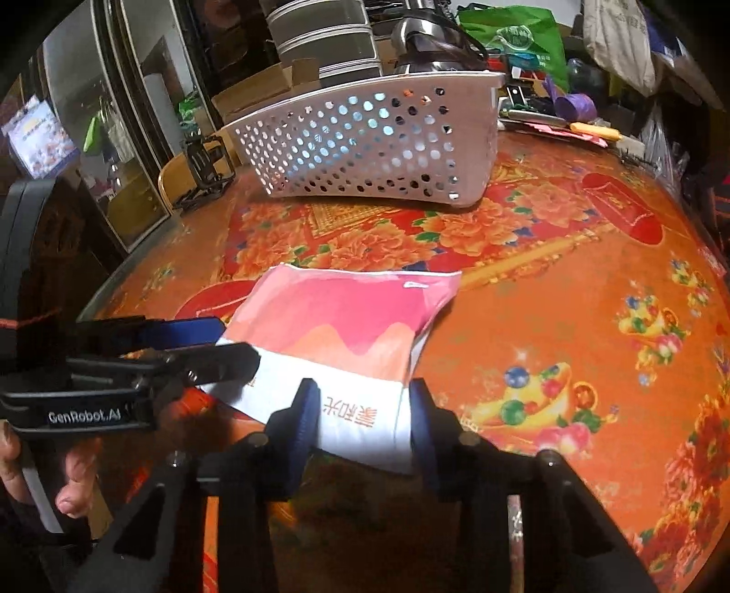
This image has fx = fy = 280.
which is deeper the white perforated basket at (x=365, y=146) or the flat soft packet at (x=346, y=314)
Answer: white perforated basket
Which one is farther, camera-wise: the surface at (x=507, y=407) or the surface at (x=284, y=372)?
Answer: surface at (x=284, y=372)
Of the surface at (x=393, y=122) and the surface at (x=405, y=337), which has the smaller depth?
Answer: surface at (x=405, y=337)
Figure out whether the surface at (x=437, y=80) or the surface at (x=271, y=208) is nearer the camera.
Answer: surface at (x=437, y=80)
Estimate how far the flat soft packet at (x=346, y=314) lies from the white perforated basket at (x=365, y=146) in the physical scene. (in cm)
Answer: 15
